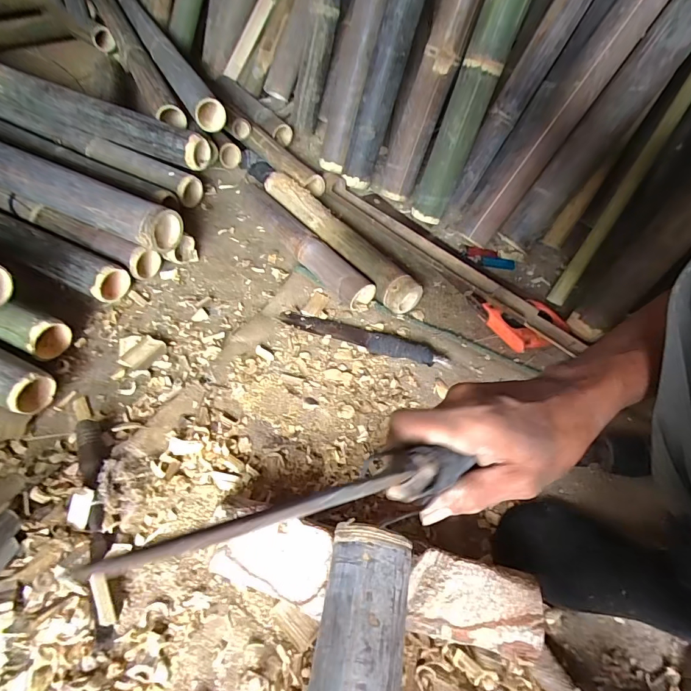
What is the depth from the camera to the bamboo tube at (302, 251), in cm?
73.5
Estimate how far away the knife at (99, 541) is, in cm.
42.8
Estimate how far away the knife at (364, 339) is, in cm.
62.9
